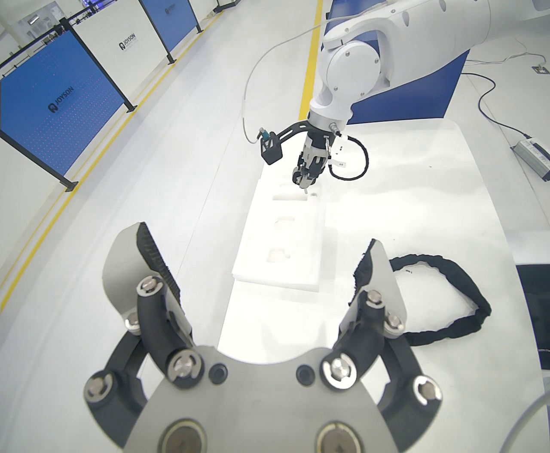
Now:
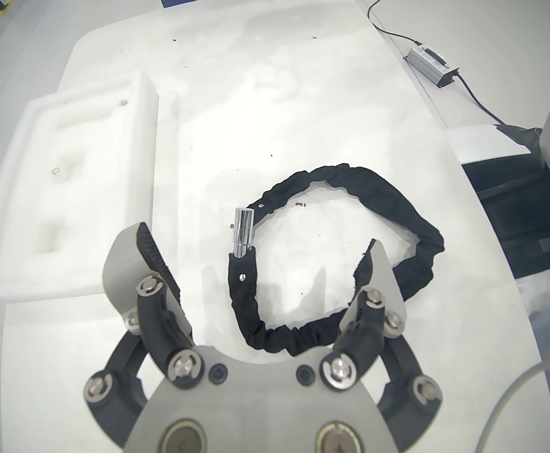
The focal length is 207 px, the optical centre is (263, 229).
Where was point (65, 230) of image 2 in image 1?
[284, 254]
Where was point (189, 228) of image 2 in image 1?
[343, 268]
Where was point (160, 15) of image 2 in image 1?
hidden
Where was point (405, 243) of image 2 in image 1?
[469, 308]
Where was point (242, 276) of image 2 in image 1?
hidden
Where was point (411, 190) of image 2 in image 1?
[480, 279]
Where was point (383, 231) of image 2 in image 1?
[457, 298]
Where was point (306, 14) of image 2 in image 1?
[426, 147]
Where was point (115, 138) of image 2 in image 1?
[310, 214]
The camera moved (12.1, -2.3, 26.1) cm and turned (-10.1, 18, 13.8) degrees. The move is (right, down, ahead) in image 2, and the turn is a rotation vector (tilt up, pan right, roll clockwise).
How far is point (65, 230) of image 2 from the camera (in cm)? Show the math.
Match in image 1: (284, 254)
Lens distortion: too large to triangulate
Estimated depth ≈ 21.6 cm
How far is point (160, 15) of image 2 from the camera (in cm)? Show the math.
Match in image 1: hidden, so can't triangulate
Estimated depth ≈ 39.8 cm
